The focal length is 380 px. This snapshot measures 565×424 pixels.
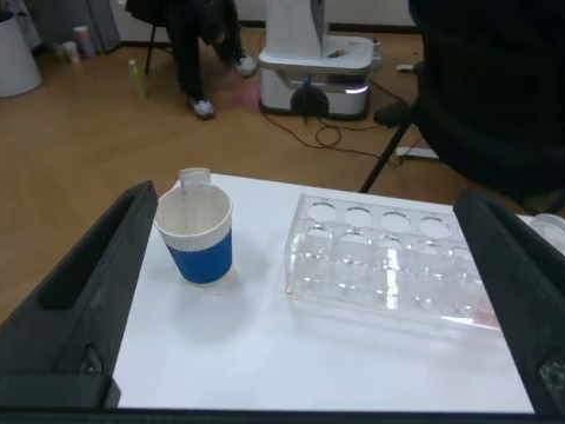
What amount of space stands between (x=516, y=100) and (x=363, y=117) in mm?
1195

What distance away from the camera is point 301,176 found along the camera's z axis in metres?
1.69

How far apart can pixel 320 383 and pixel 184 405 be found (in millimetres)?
119

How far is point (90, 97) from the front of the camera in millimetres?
2311

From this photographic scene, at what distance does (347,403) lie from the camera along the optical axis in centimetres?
32.1

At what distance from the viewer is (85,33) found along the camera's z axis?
2.62m

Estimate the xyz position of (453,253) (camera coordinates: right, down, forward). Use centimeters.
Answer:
(16.1, 3.9, 36.1)

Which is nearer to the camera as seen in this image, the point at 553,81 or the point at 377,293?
the point at 377,293

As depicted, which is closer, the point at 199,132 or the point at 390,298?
the point at 390,298

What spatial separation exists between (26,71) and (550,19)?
108.08 inches

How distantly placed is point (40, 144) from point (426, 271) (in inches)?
85.10

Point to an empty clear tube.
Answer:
(193, 178)

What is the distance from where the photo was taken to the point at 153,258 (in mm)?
436

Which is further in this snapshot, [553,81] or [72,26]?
[72,26]

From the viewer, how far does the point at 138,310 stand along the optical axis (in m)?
0.39

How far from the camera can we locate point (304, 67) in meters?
1.87

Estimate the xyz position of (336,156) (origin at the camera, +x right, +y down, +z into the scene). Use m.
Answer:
(0.249, -0.261, 1.784)

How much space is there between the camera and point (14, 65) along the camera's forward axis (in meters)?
2.28
